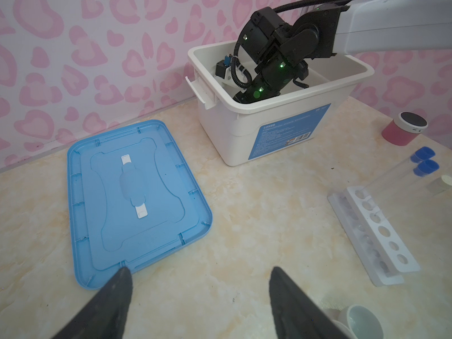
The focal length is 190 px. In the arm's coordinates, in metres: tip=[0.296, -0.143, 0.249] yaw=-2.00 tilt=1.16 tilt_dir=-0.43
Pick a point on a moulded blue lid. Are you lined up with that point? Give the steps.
Moulded blue lid: pixel (140, 212)
Going straight down, the gripper lands at: (194, 319)
Error right in the picture ~ -0.107 m
Error up in the picture ~ 0.159 m
Picture right, in the arm's axes = (cos(yaw), sin(yaw)) = (cos(-2.00), sin(-2.00)) = (-0.416, -0.909)
Picture up, in the arm's axes = (-sin(yaw), cos(yaw)) = (0.909, -0.416)
Move = error right * picture right + error up * picture up = -0.107 * (-0.416, -0.909) + 0.159 * (0.909, -0.416) = (0.189, 0.031) m
Goal = tip + move = (0.296, -0.143) + (0.189, 0.031) = (0.485, -0.112) m
Length of the move = sqrt(0.189**2 + 0.031**2) = 0.192 m
Lined up (within 0.02 m)? 0.192 >= 0.02, so no
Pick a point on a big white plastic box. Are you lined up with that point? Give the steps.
Big white plastic box: pixel (231, 120)
Going straight down, the gripper lands at: (194, 319)
Error right in the picture ~ 0.064 m
Error up in the picture ~ 0.260 m
Picture right, in the arm's axes = (cos(yaw), sin(yaw)) = (cos(-2.00), sin(-2.00)) = (-0.416, -0.909)
Picture up, in the arm's axes = (-sin(yaw), cos(yaw)) = (0.909, -0.416)
Move = error right * picture right + error up * picture up = 0.064 * (-0.416, -0.909) + 0.260 * (0.909, -0.416) = (0.210, -0.166) m
Goal = tip + move = (0.296, -0.143) + (0.210, -0.166) = (0.506, -0.309) m
Length of the move = sqrt(0.210**2 + (-0.166)**2) = 0.268 m
Lined up (within 0.02 m)? 0.268 >= 0.02, so no
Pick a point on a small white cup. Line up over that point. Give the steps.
Small white cup: pixel (357, 317)
Going straight down, the gripper lands at: (194, 319)
Error right in the picture ~ 0.229 m
Error up in the picture ~ -0.001 m
Picture right, in the arm's axes = (cos(yaw), sin(yaw)) = (cos(-2.00), sin(-2.00)) = (-0.416, -0.909)
Picture up, in the arm's axes = (-sin(yaw), cos(yaw)) = (0.909, -0.416)
Move = error right * picture right + error up * picture up = 0.229 * (-0.416, -0.909) + (-0.001) * (0.909, -0.416) = (-0.096, -0.208) m
Goal = tip + move = (0.296, -0.143) + (-0.096, -0.208) = (0.200, -0.351) m
Length of the move = sqrt((-0.096)**2 + (-0.208)**2) = 0.229 m
Lined up to begin with (within 0.02 m)? 0.229 >= 0.02, so no
